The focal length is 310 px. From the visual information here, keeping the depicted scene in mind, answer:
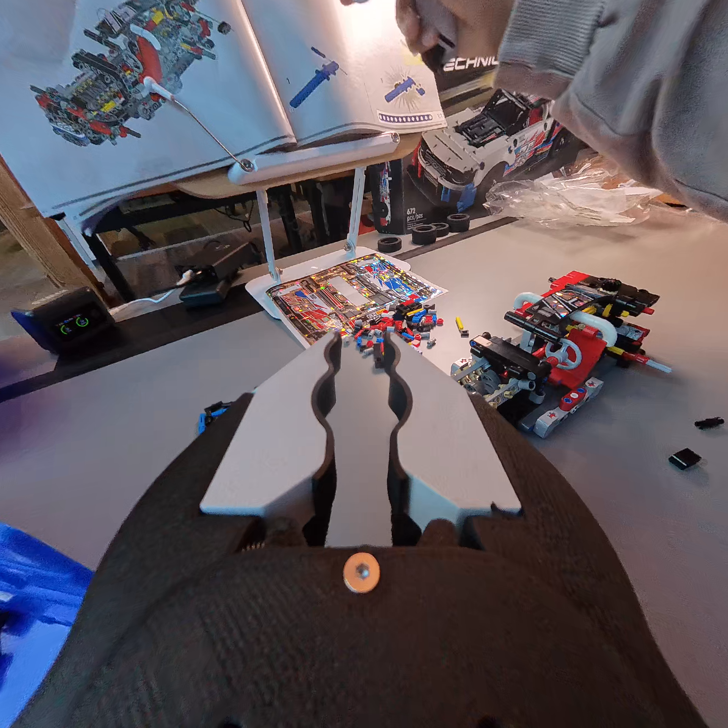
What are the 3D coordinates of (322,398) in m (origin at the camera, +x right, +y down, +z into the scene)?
(-0.014, 0.011, 0.099)

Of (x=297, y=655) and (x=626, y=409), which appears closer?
(x=297, y=655)

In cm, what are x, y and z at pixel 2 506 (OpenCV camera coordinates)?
(-26.2, 10.4, 22.1)

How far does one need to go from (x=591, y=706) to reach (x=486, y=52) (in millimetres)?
389

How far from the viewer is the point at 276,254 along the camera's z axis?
2.632 meters

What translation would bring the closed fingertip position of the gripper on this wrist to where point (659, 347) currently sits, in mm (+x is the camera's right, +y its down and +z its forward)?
(267, -1, 123)

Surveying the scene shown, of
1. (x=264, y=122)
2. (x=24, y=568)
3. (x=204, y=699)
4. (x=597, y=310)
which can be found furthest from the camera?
(x=264, y=122)

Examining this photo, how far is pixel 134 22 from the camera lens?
25.1cm

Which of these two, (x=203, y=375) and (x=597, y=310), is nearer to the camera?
(x=597, y=310)

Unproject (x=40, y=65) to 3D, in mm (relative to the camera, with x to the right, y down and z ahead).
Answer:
(-252, -232, 237)

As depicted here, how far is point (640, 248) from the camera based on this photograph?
17.22 inches

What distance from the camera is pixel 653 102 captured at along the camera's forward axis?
0.214m

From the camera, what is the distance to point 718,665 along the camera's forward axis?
0.415ft

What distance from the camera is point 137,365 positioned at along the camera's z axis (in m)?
0.345

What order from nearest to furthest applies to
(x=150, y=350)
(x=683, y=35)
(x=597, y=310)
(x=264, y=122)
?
(x=683, y=35) → (x=597, y=310) → (x=264, y=122) → (x=150, y=350)

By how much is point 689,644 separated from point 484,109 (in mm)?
667

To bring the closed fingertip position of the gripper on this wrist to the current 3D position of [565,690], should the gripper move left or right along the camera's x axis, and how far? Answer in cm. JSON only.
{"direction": "right", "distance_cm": 2.6}

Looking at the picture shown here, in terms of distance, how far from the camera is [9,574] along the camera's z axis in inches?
4.63

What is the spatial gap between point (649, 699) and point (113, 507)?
0.278 metres

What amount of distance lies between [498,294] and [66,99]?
17.62 inches

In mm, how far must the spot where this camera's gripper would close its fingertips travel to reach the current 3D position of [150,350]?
335

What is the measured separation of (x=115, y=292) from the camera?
2.404 metres

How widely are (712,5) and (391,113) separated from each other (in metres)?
0.279

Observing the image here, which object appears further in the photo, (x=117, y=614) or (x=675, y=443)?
(x=675, y=443)

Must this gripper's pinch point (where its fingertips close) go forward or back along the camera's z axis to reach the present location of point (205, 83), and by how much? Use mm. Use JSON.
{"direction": "forward", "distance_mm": 122}

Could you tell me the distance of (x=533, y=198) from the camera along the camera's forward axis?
51.0 centimetres

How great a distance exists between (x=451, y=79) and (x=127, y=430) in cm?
64.0
